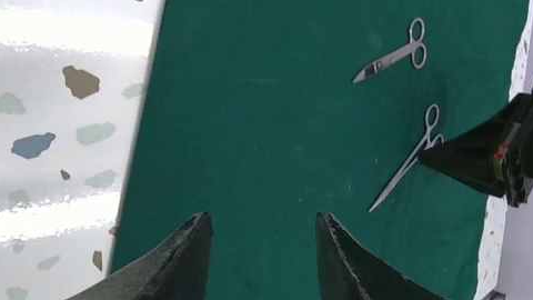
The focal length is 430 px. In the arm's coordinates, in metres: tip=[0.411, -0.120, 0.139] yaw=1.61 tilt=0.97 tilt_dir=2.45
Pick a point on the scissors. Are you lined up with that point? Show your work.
Scissors: pixel (415, 49)
Going straight down, the gripper lands at: (108, 159)
Offset right in the picture ≈ 0.328 m
Offset up in the picture ≈ 0.070 m
Picture right, in the arm's axes = (cos(yaw), sin(yaw)) = (cos(1.61), sin(1.61)) = (-0.039, 0.999)
Picture up, in the arm's axes = (-sin(yaw), cos(yaw)) = (-0.999, -0.039)
Move = offset right × picture right + offset up × picture up = 0.328 × (-0.039, 0.999) + 0.070 × (-0.999, -0.039) = (-0.083, 0.325) m
New position = tip + move = (0.411, -0.120) + (-0.083, 0.325) = (0.328, 0.205) m
Distance to move = √((-0.083)² + 0.325²) = 0.335 m
Lined up (within 0.02 m)? 0.335 ≥ 0.02, so no
